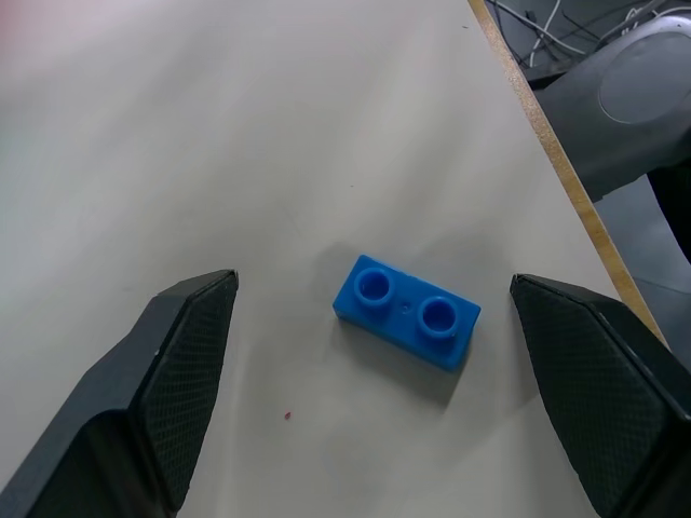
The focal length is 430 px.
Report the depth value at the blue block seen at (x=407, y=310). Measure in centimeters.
9.9 centimeters
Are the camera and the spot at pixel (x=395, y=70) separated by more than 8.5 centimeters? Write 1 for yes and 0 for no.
1
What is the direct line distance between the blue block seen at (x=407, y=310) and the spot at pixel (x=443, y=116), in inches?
2.6 inches
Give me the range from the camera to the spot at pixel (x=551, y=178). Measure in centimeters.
11.7 centimeters
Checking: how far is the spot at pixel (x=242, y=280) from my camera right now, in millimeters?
118 millimeters
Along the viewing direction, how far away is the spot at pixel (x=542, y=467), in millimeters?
88 millimeters
